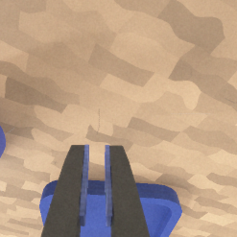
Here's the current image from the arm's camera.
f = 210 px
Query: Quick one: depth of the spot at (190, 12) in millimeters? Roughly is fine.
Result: about 90 millimeters
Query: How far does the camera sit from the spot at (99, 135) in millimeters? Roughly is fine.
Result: about 133 millimeters
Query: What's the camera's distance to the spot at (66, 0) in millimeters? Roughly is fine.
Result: about 83 millimeters
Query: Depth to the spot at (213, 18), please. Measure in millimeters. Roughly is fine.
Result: about 93 millimeters
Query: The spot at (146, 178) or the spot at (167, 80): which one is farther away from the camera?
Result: the spot at (146, 178)
